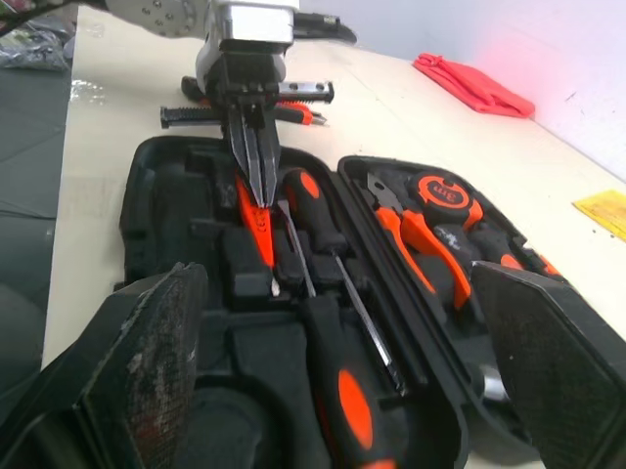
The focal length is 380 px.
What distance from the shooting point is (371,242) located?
0.820ft

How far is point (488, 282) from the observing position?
9.2cm

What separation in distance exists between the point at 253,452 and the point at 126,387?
10.7cm

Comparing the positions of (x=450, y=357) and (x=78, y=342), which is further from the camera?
(x=450, y=357)

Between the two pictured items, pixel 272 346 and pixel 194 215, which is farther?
pixel 194 215

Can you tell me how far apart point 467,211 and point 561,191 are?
29.5 centimetres

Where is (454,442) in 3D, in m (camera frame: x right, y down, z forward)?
(0.061, 0.090, 0.163)

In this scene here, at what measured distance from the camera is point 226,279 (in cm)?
21.0

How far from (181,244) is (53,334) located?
7.8 centimetres

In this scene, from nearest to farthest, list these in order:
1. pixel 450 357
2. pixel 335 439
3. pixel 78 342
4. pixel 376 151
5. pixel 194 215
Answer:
pixel 78 342, pixel 335 439, pixel 450 357, pixel 194 215, pixel 376 151

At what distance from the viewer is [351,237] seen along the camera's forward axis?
10.05 inches

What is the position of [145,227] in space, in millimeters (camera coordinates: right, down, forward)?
(-89, -3, 205)

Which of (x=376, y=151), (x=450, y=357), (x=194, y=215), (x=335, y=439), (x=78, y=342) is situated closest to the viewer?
(x=78, y=342)

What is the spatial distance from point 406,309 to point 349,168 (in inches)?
6.11

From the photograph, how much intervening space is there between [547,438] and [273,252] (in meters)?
0.17

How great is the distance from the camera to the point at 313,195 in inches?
10.74

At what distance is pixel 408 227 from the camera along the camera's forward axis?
29.2cm

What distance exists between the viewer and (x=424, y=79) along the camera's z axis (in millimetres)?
769

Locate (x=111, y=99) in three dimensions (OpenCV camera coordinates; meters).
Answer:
(-0.185, -0.122, 0.355)

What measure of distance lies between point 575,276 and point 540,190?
17.6 cm

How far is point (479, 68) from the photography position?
873mm

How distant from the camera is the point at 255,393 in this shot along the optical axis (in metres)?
0.16

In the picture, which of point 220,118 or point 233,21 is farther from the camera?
point 220,118
